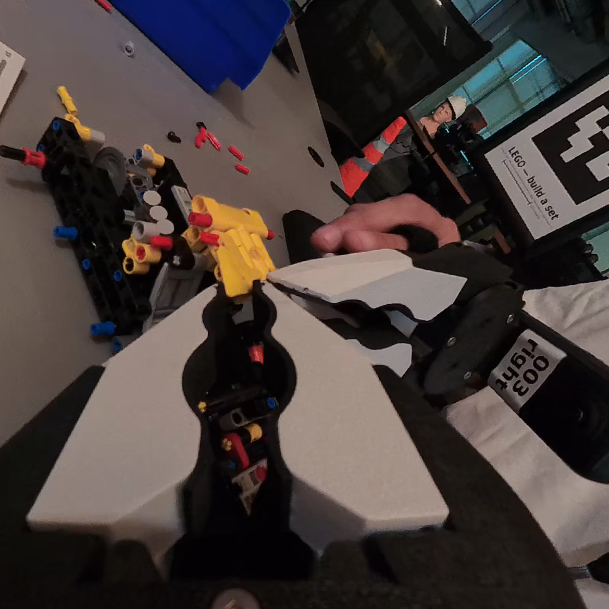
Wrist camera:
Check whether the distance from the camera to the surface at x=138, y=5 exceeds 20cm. Yep.
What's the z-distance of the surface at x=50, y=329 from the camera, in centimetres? Approx. 15.1cm.
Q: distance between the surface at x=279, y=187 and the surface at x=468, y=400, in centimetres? Approx. 28.5cm.
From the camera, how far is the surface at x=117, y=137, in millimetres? Approx. 251mm.
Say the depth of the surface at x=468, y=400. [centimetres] Approx. 44.4cm.
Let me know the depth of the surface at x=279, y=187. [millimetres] Approx. 430mm.
